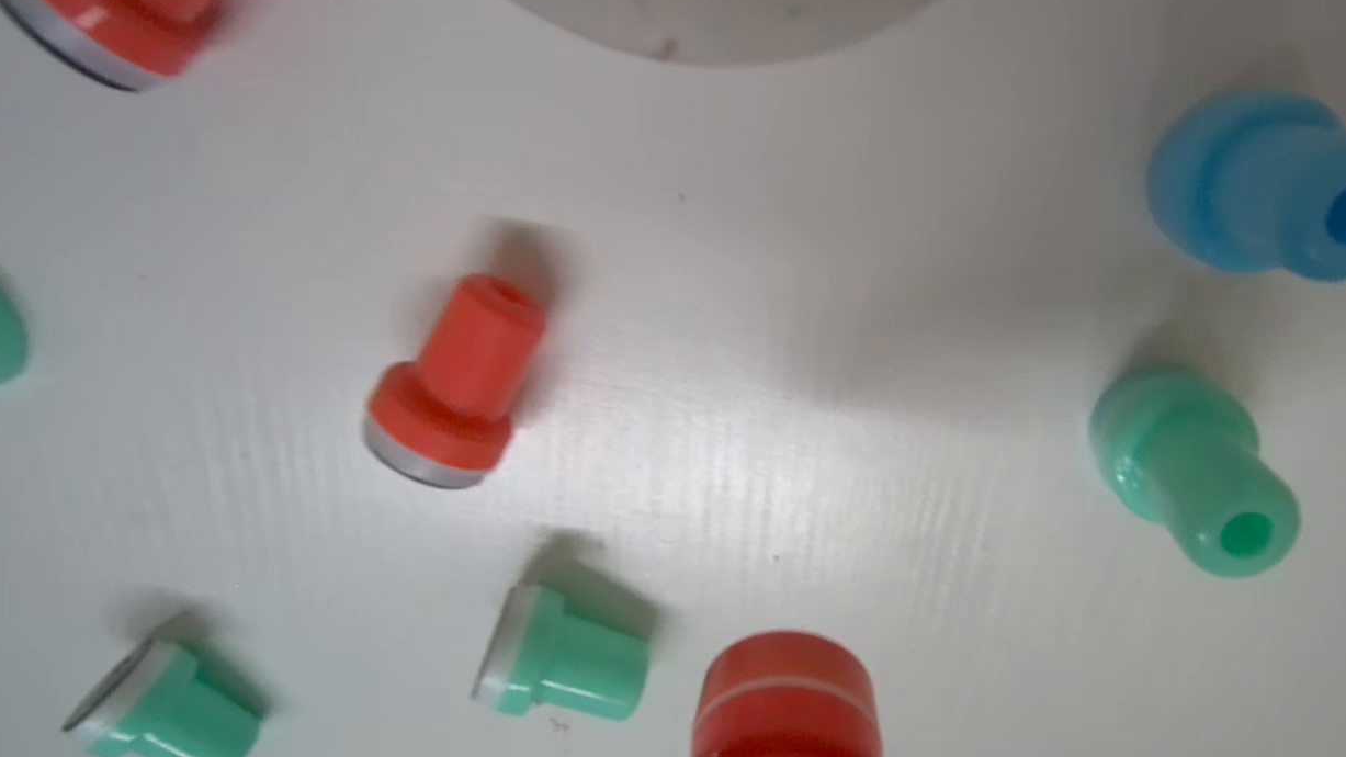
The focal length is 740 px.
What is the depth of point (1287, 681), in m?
0.173
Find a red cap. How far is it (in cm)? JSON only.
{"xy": [783, 727], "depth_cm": 9.1}
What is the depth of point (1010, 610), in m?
0.171
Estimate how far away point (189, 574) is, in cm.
18.3
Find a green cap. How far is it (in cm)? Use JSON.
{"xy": [1172, 436], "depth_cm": 13.2}
